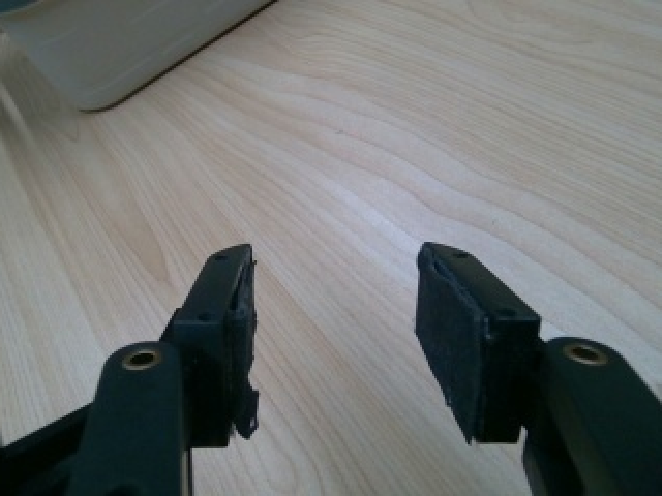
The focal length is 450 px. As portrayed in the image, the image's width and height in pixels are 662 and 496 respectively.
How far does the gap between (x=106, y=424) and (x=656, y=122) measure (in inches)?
9.06

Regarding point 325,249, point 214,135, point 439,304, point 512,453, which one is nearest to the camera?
point 439,304

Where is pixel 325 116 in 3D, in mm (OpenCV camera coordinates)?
(-3, -70, 240)

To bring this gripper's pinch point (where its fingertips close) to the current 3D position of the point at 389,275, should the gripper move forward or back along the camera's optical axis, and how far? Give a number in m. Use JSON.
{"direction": "forward", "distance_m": 0.067}

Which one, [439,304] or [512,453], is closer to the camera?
[439,304]

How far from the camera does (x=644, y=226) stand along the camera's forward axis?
6.77 inches

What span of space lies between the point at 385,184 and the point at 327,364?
8.6 centimetres

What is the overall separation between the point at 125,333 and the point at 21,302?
67mm

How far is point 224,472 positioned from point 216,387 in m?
0.097

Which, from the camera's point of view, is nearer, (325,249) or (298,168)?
(325,249)

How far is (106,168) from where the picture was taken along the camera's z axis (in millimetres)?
253

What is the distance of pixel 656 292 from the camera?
0.158 meters

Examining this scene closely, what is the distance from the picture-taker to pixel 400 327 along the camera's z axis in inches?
6.58

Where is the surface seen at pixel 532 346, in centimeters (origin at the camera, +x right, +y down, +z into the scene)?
(3.1, 1.5, 7.2)

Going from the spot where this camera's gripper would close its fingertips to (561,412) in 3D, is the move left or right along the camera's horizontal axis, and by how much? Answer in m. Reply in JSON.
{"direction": "right", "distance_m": 0.030}

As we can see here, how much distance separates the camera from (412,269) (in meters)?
0.180

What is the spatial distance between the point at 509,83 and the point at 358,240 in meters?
0.114

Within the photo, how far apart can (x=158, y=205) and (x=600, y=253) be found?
7.78 inches

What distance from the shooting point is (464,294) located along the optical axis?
7.9 centimetres

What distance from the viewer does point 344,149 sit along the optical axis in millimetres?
224

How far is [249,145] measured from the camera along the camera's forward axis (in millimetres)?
239

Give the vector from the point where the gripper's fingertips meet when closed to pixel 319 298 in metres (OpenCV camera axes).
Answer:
(-0.006, 0.014, 0.067)

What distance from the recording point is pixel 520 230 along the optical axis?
18.1 cm

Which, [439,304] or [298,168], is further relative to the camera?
[298,168]

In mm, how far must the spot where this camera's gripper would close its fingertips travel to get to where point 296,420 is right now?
69

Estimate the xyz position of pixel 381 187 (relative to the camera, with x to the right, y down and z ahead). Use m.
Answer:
(0.023, -0.028, 0.206)

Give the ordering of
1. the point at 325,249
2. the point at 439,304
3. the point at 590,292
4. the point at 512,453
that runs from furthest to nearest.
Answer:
the point at 325,249 → the point at 590,292 → the point at 512,453 → the point at 439,304
